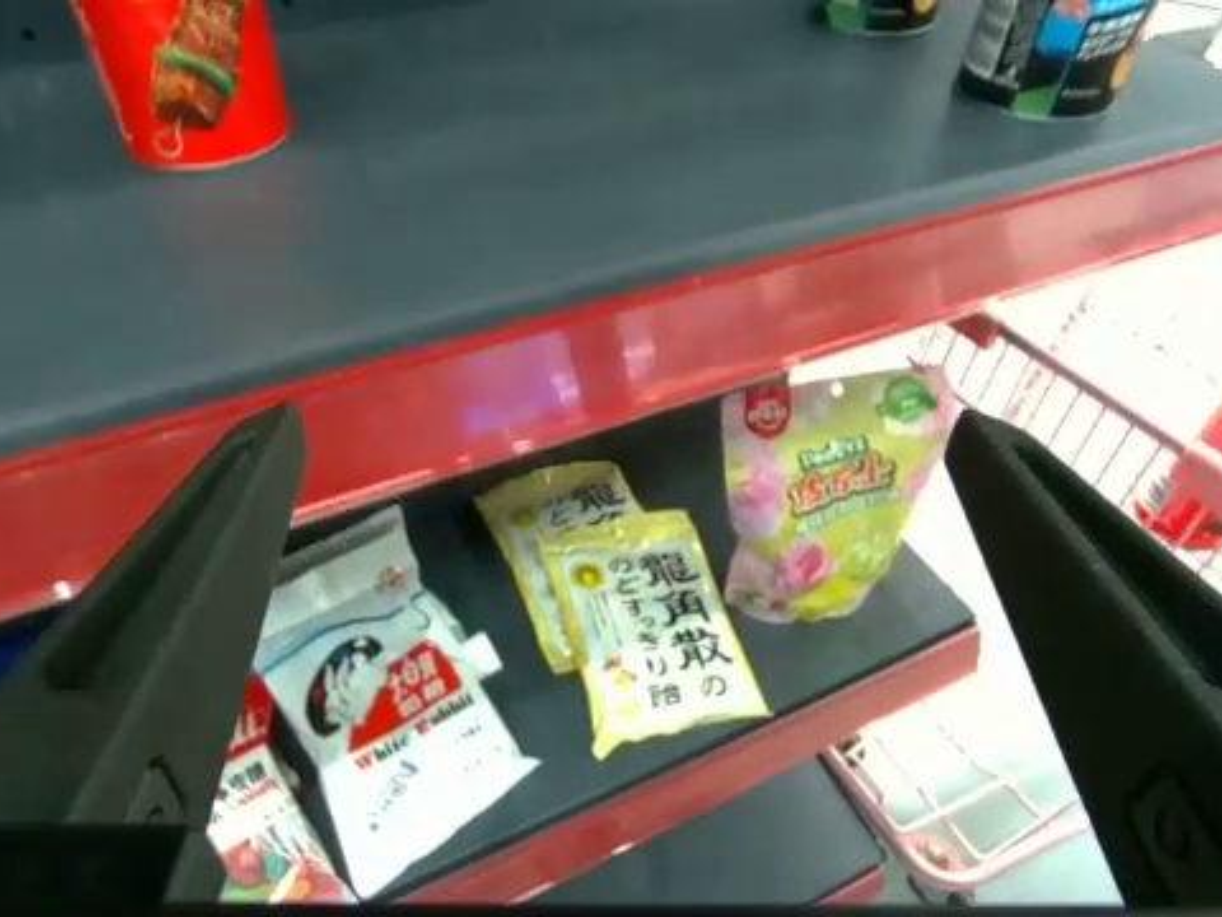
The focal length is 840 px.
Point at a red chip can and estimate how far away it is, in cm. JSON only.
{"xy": [182, 52], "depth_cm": 29.2}
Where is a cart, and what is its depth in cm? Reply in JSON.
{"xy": [940, 785], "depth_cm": 104.0}
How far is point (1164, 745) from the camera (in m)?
0.083
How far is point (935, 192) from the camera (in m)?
0.300
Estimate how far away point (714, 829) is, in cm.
92.6
